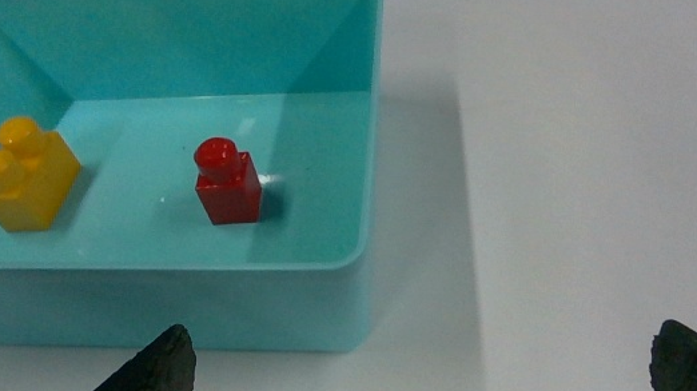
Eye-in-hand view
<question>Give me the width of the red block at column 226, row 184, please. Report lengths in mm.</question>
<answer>About 37 millimeters across.</answer>
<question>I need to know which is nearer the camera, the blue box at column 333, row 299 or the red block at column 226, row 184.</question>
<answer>The blue box is in front.</answer>
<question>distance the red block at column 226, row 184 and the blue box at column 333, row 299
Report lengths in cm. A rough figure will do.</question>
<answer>roughly 13 centimeters</answer>
